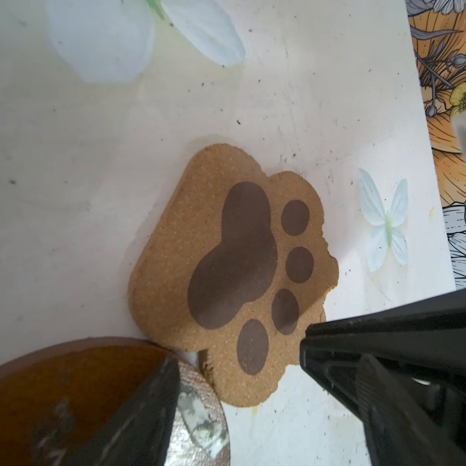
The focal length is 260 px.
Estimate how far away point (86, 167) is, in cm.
9.4
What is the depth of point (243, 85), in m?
0.14
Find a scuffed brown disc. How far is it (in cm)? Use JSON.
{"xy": [58, 390], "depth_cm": 7.7}
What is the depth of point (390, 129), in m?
0.27
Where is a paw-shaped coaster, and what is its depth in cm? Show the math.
Pixel: (236, 272)
Edges: (200, 350), (292, 172)
Span in the image = sqrt((292 - 200)^2 + (350 - 172)^2) = 200 px
True span: about 10.4 cm
Distance = focal length * true span / span in the image = 260 * 10.4 / 200 = 13.5 cm
